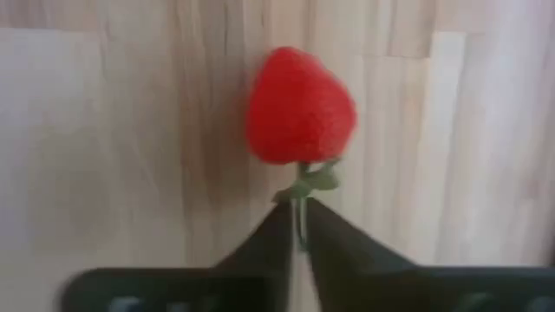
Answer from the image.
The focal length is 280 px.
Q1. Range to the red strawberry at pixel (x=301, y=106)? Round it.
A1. Around 9 cm.

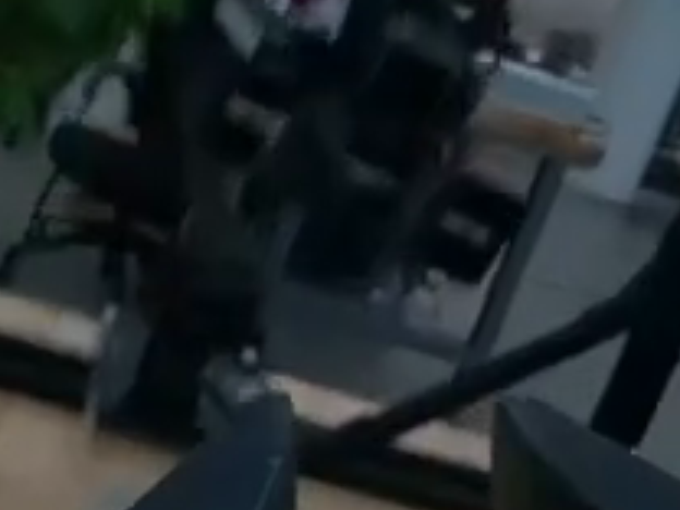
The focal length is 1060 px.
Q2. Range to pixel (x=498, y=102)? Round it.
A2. Around 282 cm.

